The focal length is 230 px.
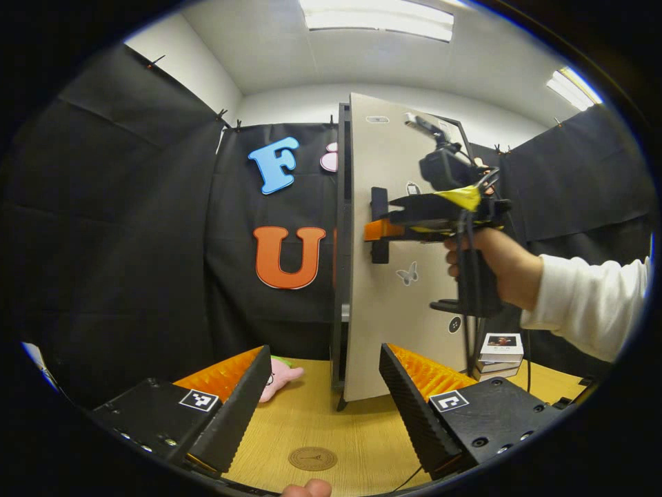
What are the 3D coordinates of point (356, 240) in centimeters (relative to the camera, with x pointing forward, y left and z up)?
(34.2, -3.9, 1.4)

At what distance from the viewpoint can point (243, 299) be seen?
0.84 metres

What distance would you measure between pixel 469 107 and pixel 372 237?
6.501 ft

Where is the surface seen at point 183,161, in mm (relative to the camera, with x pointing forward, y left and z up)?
(717, 630, 424)

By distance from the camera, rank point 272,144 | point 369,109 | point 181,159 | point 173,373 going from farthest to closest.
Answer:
point 272,144, point 181,159, point 173,373, point 369,109

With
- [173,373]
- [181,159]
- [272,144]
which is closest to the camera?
[173,373]

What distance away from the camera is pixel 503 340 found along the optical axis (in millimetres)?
551

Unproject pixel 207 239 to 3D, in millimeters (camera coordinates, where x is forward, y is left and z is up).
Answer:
(851, 533, 44)

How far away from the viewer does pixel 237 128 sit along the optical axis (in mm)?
976

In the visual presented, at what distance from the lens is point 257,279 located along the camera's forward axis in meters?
0.85

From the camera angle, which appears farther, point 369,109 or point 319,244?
point 319,244

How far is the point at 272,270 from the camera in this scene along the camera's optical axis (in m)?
0.85

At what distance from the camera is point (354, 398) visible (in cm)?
31.0

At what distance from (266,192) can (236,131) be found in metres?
0.51

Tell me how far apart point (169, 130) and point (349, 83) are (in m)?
1.50

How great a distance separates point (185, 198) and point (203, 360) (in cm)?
79.0

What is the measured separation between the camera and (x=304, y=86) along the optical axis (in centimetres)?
138.5

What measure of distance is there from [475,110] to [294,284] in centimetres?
208.1

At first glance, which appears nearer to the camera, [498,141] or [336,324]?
[336,324]

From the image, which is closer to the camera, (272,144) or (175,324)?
(175,324)

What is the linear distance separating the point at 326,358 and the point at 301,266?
0.44 m

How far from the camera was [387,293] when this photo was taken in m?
0.35

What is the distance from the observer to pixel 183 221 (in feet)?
2.42
